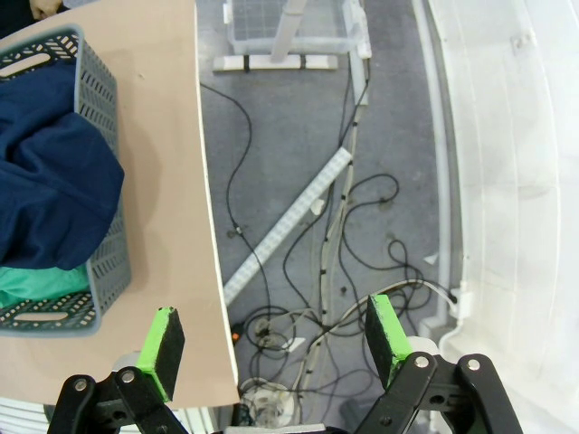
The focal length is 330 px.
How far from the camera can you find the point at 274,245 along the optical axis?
1305 mm

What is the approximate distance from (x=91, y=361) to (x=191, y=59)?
43.2 centimetres

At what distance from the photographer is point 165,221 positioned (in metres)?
0.380

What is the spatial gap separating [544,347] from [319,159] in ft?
3.733

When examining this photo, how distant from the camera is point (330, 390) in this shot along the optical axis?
140.1 centimetres

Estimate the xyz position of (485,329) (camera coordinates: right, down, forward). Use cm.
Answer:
(84.4, 44.7, 119.3)

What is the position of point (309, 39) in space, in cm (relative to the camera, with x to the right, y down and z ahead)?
(7.9, -71.6, 112.4)

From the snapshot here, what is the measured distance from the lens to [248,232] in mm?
1299

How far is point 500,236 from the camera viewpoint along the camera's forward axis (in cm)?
109.6

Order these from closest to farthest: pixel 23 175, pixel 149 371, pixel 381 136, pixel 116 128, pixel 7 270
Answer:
pixel 149 371 → pixel 23 175 → pixel 7 270 → pixel 116 128 → pixel 381 136

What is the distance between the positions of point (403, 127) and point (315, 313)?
2.948 ft

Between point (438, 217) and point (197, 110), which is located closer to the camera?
point (197, 110)

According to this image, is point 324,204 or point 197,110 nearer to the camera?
point 197,110

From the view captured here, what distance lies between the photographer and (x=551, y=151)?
2.603ft

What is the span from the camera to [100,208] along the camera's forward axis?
9.78 inches

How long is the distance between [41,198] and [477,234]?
4.753ft

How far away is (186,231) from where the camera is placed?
38.5 cm

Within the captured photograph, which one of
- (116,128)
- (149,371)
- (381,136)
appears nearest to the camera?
(149,371)

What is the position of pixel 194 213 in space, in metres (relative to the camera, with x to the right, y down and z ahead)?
(-0.113, -0.014, 0.384)

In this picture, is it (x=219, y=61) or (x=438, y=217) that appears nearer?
(x=219, y=61)

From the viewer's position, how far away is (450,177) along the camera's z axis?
4.487 feet

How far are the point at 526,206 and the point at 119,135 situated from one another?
3.939 ft

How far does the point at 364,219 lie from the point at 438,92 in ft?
2.315
